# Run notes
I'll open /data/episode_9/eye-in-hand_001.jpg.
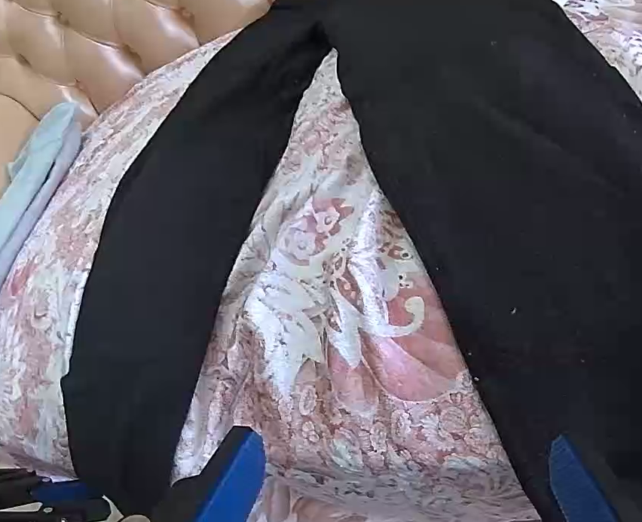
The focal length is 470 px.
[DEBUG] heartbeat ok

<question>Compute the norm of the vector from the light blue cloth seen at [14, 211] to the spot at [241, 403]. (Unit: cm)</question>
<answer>46.7</answer>
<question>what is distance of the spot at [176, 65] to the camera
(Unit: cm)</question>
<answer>63.0</answer>
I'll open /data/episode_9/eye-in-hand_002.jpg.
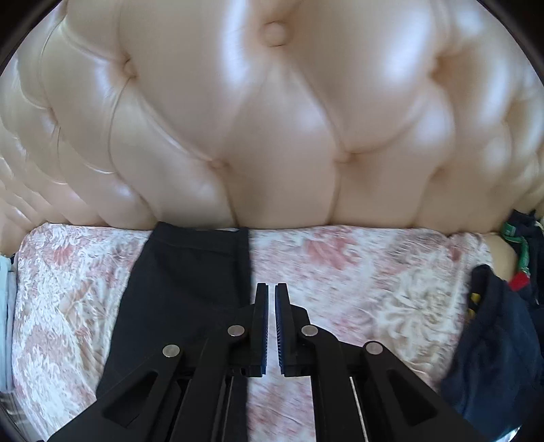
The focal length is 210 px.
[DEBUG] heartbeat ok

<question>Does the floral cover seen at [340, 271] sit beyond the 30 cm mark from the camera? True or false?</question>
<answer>False</answer>
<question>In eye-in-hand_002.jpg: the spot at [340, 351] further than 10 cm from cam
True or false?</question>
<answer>False</answer>
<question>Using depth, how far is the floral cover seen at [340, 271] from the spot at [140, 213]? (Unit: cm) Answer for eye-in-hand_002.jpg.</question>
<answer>28.4</answer>
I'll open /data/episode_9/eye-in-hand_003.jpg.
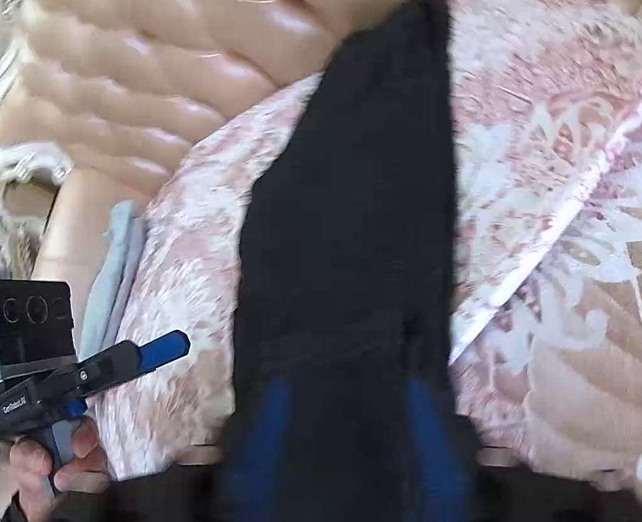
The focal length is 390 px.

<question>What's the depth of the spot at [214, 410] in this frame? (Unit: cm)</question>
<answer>32.6</answer>
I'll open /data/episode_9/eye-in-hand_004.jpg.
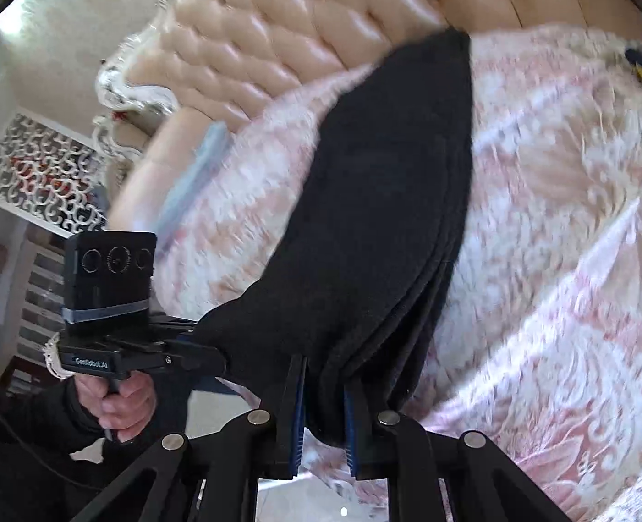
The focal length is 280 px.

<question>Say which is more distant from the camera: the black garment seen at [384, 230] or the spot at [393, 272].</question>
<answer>black garment seen at [384, 230]</answer>
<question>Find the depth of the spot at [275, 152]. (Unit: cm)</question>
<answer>43.8</answer>
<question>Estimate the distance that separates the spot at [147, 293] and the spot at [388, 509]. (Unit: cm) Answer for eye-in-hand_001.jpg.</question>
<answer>20.7</answer>
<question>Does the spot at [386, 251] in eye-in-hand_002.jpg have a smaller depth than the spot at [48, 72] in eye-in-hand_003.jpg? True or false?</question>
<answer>True</answer>
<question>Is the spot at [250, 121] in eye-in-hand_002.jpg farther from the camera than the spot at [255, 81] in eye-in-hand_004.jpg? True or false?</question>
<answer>False</answer>
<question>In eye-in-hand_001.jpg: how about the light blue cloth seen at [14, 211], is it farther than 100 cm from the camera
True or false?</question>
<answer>False</answer>
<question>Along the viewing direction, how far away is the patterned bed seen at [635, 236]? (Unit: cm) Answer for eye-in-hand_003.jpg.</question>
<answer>11.9</answer>
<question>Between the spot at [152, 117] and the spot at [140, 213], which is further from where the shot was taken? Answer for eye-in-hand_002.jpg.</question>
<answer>spot at [140, 213]</answer>
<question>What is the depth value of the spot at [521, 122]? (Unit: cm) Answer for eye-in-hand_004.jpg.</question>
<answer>15.9</answer>
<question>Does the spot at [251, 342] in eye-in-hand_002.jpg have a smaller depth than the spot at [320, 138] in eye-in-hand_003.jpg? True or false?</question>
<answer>True</answer>
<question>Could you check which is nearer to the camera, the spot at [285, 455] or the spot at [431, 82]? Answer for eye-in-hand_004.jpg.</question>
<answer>spot at [285, 455]</answer>
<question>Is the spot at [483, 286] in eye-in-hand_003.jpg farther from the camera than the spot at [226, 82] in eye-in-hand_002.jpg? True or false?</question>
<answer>True</answer>
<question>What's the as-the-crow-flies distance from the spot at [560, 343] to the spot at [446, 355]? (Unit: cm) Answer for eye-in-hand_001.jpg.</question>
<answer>4.9</answer>
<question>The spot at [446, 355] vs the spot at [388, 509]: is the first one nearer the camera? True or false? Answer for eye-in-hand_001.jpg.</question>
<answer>True</answer>
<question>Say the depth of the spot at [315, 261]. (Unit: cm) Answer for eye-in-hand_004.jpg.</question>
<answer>19.5</answer>
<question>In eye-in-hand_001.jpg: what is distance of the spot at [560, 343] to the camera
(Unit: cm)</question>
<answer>15.8</answer>
